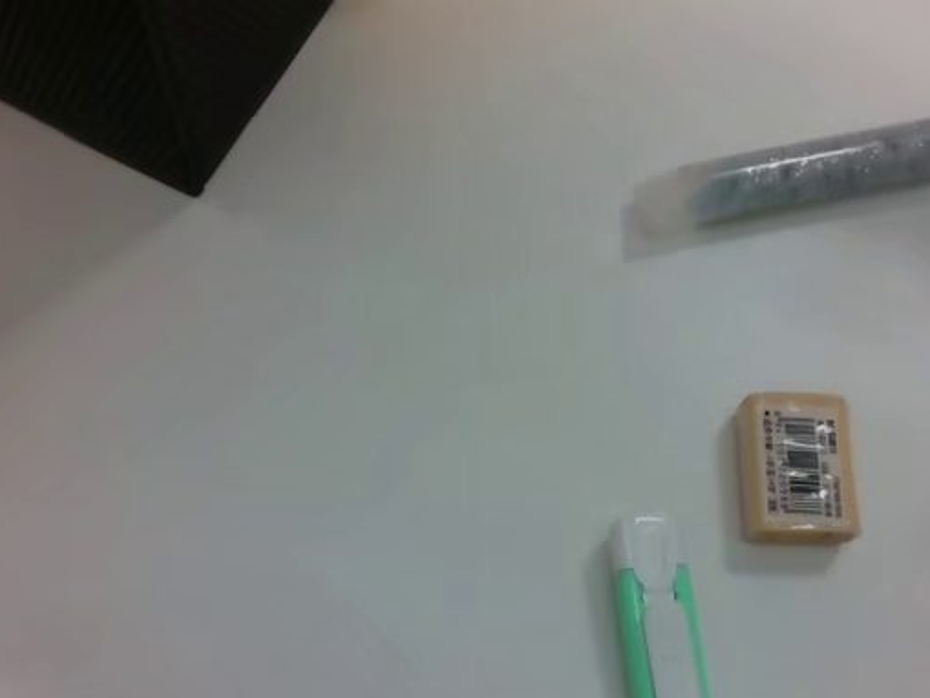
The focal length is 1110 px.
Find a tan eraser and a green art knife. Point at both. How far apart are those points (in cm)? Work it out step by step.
Tan eraser: at (799, 497), depth ≈ 24.6 cm
Green art knife: at (656, 603), depth ≈ 23.5 cm
Gap across the image ≈ 4.0 cm
Depth gap = 24.6 - 23.5 = 1.1 cm
Total distance = sqrt(gap across the image^2 + depth gap^2) = sqrt(4.0^2 + 1.1^2) = 4.1 cm
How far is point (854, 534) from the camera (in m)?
0.24
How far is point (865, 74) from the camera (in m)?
0.29
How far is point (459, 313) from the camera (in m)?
0.27
